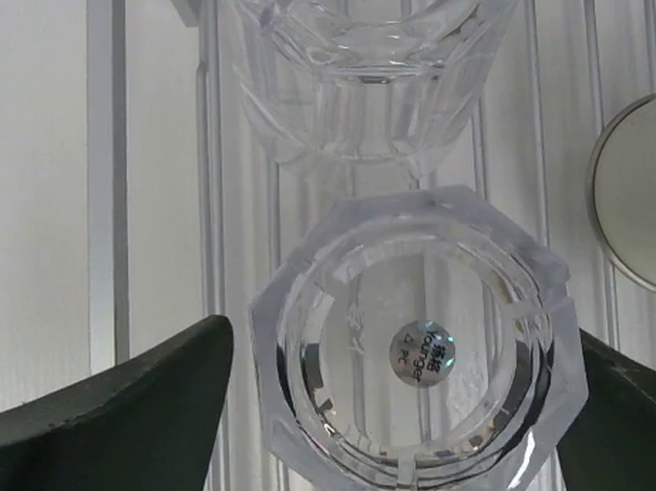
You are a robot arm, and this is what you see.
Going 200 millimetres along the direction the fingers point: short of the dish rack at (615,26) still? No.
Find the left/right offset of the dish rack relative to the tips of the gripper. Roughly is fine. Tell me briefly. Just about 104 millimetres right.
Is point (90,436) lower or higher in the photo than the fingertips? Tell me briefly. Point (90,436) is lower in the photo.
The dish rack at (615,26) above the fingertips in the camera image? Yes.
